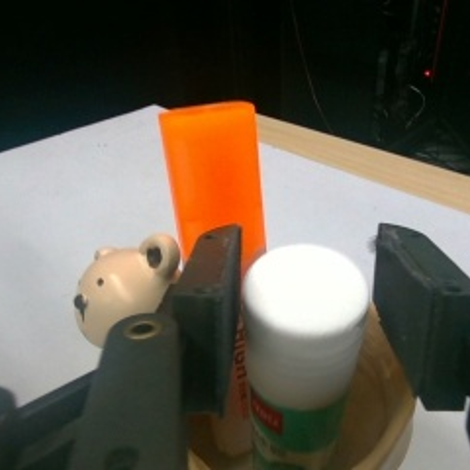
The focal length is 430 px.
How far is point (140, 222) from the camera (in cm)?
30.2
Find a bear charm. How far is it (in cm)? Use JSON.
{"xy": [118, 284], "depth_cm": 9.3}
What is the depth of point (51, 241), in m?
0.285
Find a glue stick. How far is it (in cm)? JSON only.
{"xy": [302, 331], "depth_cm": 7.0}
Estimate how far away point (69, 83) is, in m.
0.990
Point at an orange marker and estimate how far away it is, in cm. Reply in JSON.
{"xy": [214, 177], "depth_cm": 10.5}
